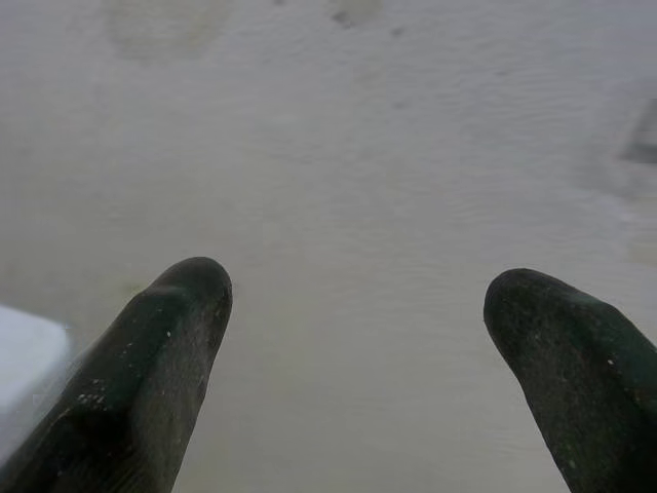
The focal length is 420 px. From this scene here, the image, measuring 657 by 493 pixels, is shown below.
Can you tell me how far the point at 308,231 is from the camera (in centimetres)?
26.2

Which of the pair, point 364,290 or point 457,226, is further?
point 364,290

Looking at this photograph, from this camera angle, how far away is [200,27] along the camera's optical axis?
0.22 m

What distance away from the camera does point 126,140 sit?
26.4cm

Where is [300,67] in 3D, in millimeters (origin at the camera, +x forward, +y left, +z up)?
(221, 17, 98)

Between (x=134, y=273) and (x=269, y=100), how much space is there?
17.2 centimetres

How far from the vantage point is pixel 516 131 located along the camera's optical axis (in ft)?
0.69

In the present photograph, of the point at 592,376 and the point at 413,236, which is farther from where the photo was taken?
the point at 413,236

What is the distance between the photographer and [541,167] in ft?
0.70

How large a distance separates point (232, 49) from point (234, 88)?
0.067 feet

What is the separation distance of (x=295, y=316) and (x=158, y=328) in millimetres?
229

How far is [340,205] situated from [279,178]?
0.133 ft

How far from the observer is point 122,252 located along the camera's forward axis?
30.6 cm

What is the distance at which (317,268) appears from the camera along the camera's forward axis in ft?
0.89

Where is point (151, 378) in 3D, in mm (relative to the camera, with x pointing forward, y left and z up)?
(60, 26, -19)

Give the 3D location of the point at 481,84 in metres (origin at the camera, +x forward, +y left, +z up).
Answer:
(0.204, -0.075, 0.082)

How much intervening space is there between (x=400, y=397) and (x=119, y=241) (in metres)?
0.24

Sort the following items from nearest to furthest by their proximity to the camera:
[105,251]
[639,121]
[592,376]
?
[592,376]
[639,121]
[105,251]

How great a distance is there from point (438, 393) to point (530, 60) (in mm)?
215

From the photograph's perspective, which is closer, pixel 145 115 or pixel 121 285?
pixel 145 115

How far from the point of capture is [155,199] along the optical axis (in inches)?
10.96

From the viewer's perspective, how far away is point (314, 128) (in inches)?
9.16

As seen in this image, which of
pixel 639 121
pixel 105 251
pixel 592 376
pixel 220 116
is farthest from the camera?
pixel 105 251
